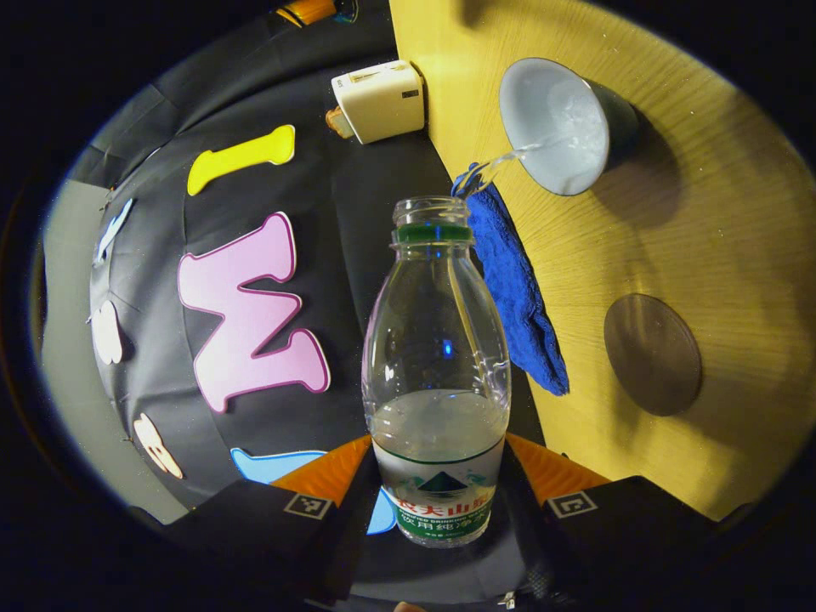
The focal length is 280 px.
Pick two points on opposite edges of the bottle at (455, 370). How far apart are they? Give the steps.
True span ≈ 5.6 cm
Edges: (362, 374), (509, 369)
Span in pixels = √((509 − 362)² + (374 − 369)²) = 147 px
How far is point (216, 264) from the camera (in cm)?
39.5
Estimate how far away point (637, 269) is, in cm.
12.4
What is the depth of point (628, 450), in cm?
17.5
